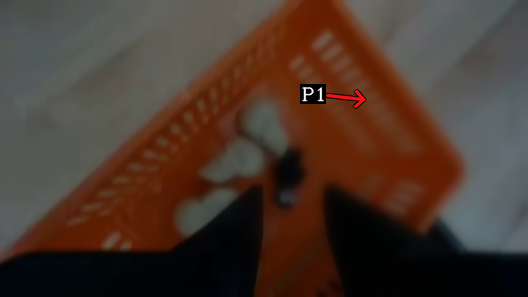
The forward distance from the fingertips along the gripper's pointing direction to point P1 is 1.5in.
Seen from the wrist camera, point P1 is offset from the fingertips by 1.5in right.
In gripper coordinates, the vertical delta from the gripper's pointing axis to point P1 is 1.3in up.
